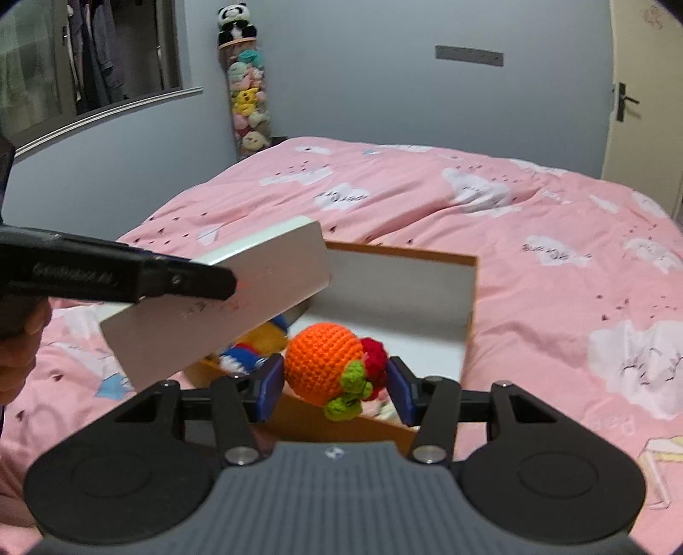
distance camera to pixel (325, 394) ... 0.13 meters
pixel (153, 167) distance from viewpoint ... 1.52 meters
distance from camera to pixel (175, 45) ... 1.46 meters
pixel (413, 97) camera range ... 1.75 meters
